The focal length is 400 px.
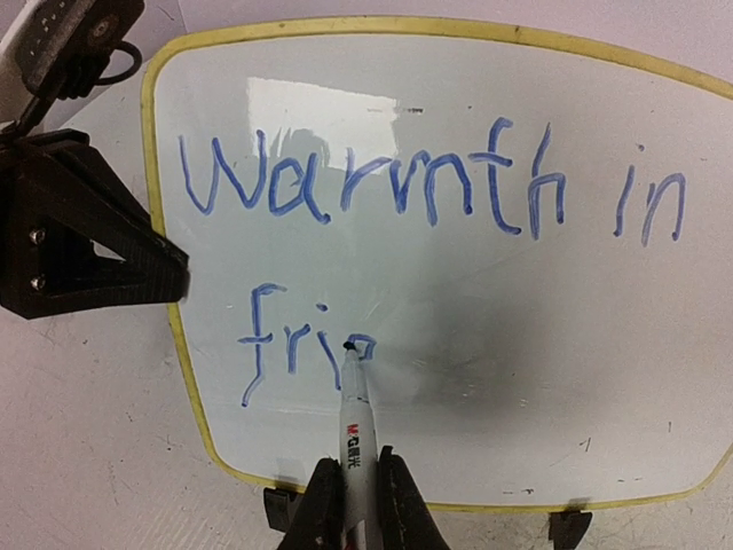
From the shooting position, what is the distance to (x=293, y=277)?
0.457ft

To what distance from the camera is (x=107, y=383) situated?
255 mm

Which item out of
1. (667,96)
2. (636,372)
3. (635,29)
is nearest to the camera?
(667,96)

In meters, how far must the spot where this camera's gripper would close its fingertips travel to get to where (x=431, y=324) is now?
0.060

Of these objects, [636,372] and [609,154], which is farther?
[636,372]

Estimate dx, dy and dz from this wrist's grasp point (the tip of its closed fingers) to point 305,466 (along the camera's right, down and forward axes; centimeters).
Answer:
(-2.8, 4.3, 8.6)

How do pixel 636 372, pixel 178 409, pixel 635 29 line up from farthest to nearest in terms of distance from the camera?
pixel 635 29 → pixel 178 409 → pixel 636 372

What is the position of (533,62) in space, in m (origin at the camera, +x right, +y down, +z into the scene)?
(0.052, -0.064, 0.098)

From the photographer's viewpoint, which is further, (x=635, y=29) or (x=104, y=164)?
(x=635, y=29)

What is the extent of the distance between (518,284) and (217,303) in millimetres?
112

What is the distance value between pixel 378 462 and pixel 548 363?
0.079 meters

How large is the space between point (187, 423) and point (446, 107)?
0.241 meters

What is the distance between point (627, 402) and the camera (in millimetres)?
137

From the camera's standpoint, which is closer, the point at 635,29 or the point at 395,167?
the point at 395,167

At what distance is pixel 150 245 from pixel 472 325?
122 millimetres

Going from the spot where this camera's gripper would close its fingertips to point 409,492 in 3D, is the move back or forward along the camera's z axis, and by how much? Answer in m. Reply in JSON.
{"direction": "back", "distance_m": 0.021}

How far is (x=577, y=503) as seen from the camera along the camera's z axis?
0.543ft

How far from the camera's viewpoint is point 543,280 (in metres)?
0.124

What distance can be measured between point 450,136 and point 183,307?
12.1 cm

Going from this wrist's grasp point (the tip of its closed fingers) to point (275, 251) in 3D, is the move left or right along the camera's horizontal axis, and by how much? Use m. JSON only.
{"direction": "left", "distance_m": 0.031}

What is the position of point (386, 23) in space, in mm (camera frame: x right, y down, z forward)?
(9, -75, 101)

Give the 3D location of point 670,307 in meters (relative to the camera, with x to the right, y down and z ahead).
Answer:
(0.119, 0.012, 0.118)

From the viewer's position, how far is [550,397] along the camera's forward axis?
14.1 cm

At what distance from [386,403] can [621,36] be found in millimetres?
495

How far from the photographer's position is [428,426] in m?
0.156

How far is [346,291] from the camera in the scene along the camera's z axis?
138 mm

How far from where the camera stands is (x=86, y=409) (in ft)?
0.793
